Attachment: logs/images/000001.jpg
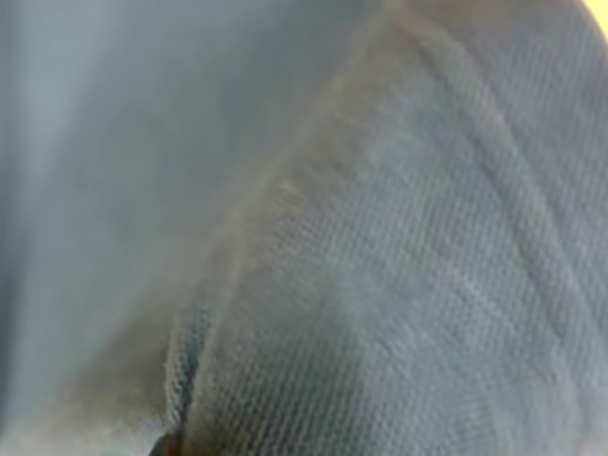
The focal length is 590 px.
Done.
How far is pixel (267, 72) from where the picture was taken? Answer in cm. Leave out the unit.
27.3
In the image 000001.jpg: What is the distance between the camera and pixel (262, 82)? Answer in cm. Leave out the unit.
27.4
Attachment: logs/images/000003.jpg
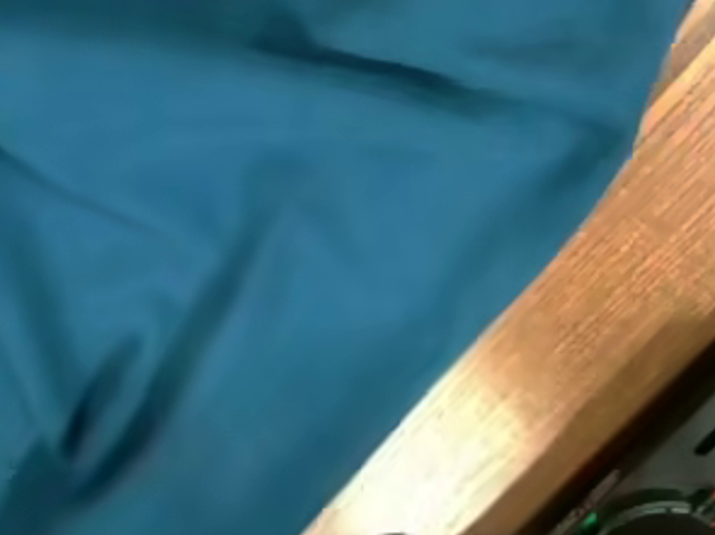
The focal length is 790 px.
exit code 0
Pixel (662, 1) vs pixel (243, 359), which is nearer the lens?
pixel (662, 1)
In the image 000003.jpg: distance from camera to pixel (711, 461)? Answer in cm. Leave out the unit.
27.8
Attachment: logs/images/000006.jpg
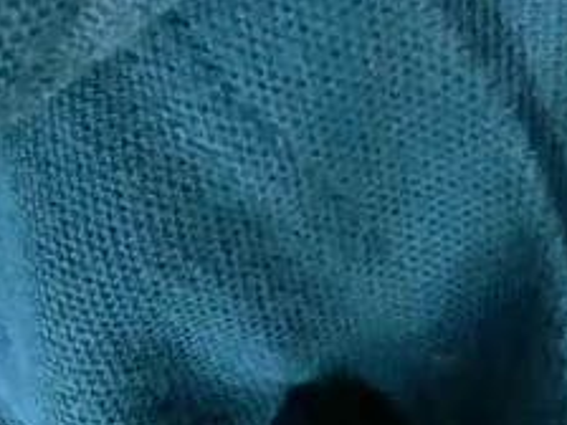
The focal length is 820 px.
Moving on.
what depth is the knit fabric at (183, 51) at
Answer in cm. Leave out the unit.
7.4
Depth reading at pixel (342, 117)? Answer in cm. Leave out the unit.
7.6
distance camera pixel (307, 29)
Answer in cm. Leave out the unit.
7.2
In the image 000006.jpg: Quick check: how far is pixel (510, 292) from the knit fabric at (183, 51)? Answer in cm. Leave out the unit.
4.1
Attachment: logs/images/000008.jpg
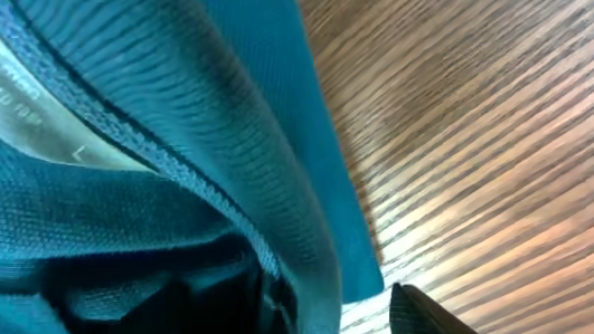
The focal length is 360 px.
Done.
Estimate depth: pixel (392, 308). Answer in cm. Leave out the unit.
9.5
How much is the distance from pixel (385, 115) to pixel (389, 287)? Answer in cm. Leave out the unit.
7.1
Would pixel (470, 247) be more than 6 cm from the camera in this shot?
yes
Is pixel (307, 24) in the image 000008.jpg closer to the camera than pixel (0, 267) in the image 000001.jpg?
yes
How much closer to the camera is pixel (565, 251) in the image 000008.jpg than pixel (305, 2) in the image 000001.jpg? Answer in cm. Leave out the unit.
14.6
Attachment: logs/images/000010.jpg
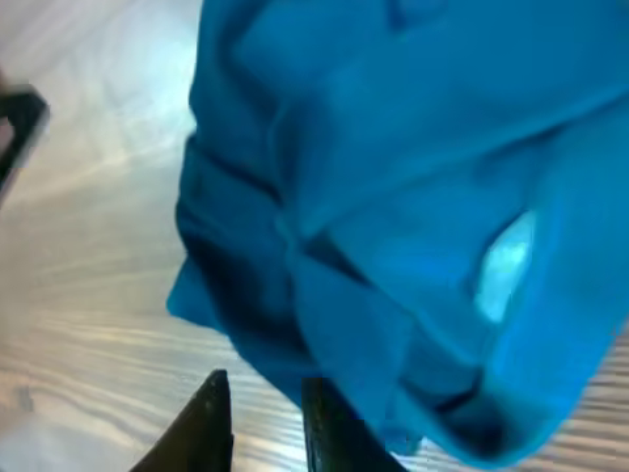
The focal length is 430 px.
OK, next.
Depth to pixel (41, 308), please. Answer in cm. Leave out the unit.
44.5
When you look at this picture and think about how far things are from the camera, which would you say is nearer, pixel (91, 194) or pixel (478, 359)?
pixel (478, 359)
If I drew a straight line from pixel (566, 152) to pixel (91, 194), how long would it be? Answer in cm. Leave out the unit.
34.3
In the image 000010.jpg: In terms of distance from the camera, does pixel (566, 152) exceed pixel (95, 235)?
no
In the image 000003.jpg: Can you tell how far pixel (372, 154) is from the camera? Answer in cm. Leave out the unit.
26.4
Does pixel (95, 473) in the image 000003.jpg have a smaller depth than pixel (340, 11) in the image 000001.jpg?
no
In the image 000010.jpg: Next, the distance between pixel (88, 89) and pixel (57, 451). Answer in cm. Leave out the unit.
46.9
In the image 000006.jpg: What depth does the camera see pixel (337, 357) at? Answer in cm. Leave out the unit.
9.0
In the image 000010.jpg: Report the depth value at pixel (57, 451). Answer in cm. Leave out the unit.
51.9
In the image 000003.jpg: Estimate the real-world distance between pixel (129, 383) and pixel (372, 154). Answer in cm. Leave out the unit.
12.4
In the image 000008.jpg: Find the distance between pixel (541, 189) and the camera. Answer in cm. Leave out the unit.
11.5
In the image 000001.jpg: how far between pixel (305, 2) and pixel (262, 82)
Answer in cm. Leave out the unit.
3.9
